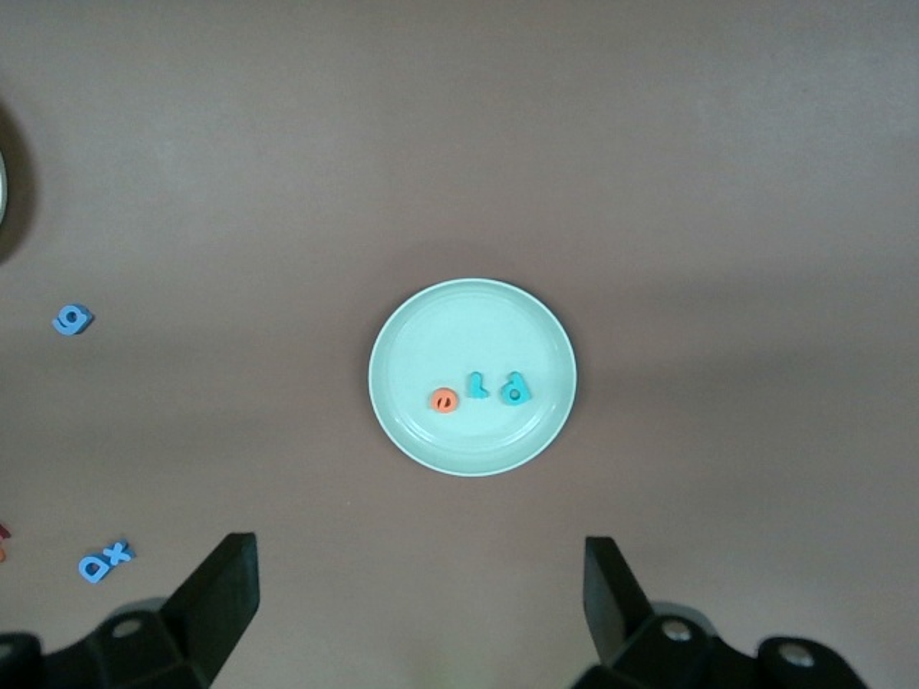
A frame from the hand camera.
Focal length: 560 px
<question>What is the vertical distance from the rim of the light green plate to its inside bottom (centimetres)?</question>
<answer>about 1.7cm</answer>
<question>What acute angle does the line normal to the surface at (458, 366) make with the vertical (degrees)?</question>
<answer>about 1 deg</answer>
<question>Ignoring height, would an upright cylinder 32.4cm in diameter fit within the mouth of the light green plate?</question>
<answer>no</answer>
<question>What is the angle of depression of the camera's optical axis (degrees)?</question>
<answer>about 76 deg</answer>
